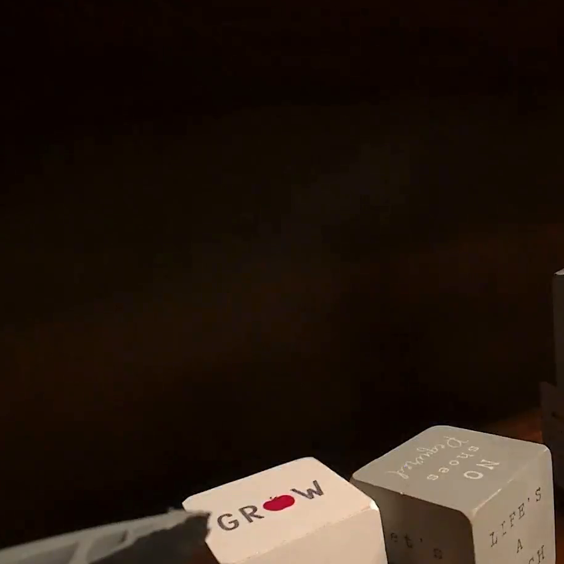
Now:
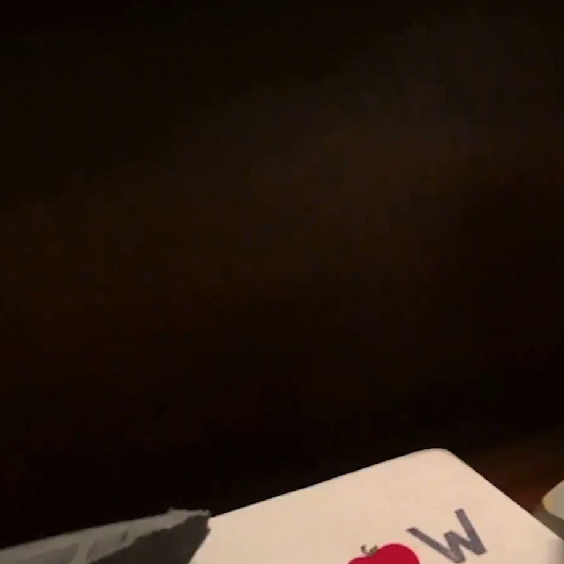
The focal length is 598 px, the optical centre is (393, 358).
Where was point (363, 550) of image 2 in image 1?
[270, 498]
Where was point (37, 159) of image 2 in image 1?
[56, 292]
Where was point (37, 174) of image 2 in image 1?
[56, 302]
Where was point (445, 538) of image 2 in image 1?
[306, 491]
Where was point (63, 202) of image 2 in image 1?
[73, 319]
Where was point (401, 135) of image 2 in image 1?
[292, 267]
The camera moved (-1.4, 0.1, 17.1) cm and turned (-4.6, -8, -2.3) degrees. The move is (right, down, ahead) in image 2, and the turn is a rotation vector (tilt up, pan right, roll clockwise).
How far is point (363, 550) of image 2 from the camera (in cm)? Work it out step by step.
In image 1: (270, 498)
Lens distortion: small
Without the rotation = (270, 498) rotated by (4.6, 8, 2.3) degrees = (352, 443)
Parallax in y = 443 - 550 = -107 px
Pixels from centre = 443 - 358 = 85 px
Depth = (focal length · move down - pixels from centre · move ahead) / parallax = (598 · 0.1 - 85 · 17.1) / (-107) = (59.8 - 1453.5) / (-107) = -1393.7 / (-107) = 13.0 cm
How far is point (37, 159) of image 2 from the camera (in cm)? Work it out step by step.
In image 1: (56, 292)
Lens distortion: too large to triangulate
Depth ≈ 25.0 cm
